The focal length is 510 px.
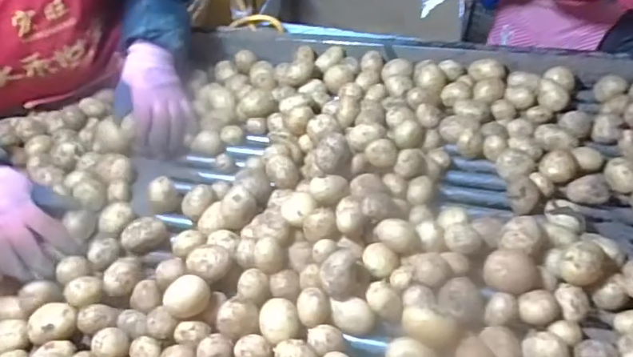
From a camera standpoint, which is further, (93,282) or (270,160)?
(270,160)

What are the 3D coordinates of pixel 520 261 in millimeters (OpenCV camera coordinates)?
(223, 90, 563)

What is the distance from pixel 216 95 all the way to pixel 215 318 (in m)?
0.431

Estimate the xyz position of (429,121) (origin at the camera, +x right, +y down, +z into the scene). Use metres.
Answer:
(0.174, -0.088, 0.791)

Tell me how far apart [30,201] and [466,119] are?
0.620 metres

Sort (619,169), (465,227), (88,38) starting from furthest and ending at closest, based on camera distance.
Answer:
1. (88,38)
2. (619,169)
3. (465,227)

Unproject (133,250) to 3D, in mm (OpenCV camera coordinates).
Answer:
(-241, 95, 680)

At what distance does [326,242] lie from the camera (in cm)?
61.0

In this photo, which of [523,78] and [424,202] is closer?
[424,202]

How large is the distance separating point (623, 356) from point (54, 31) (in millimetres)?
830

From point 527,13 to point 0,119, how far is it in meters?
0.965

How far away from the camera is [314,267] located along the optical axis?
0.598 m

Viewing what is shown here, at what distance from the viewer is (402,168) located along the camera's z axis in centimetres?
69.8

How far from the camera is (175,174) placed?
79.5cm

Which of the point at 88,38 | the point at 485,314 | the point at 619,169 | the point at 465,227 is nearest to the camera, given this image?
the point at 485,314

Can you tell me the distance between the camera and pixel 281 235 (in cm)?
63.3

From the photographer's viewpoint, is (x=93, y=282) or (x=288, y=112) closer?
(x=93, y=282)

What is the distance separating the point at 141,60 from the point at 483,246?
22.06 inches

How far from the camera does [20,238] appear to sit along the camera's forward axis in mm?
633

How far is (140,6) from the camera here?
30.67 inches

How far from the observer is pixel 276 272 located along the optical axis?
2.005 feet

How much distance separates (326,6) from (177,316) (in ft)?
2.850

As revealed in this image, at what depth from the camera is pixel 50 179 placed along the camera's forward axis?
0.736 meters
